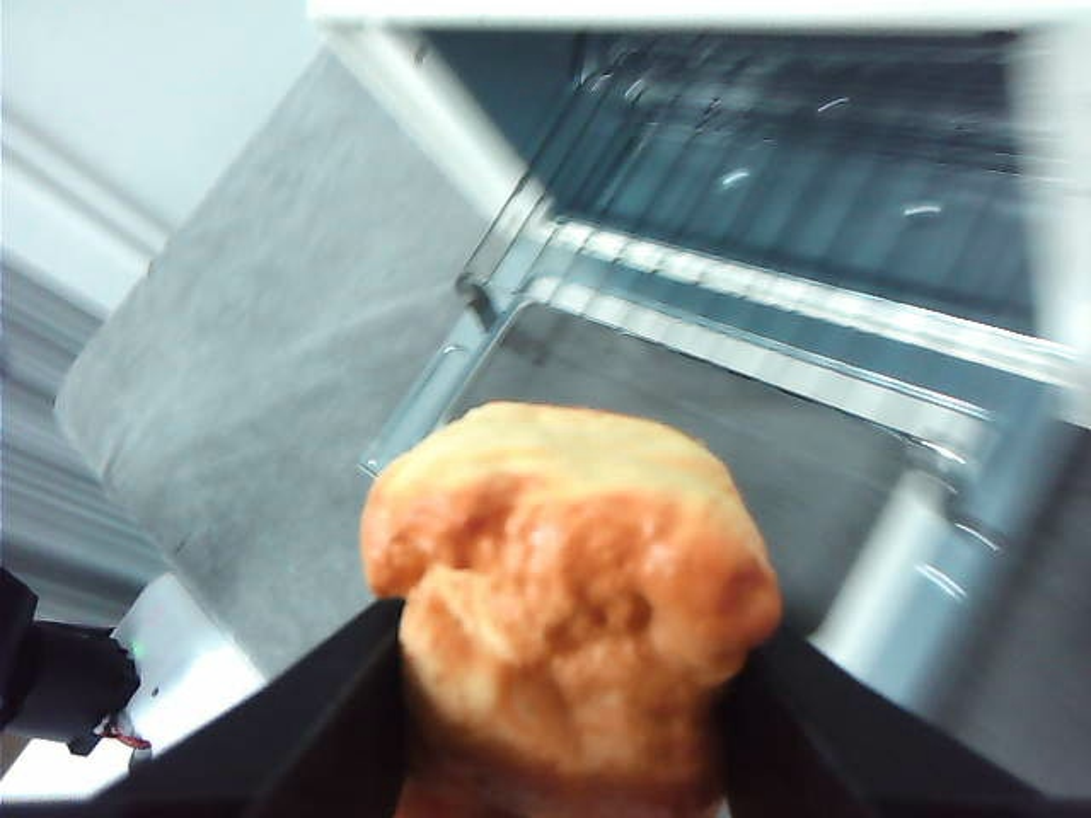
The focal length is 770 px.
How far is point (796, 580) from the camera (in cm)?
31.9
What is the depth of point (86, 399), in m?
0.70
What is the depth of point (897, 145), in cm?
37.4
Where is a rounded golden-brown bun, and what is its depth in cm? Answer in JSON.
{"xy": [571, 622], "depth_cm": 8.2}
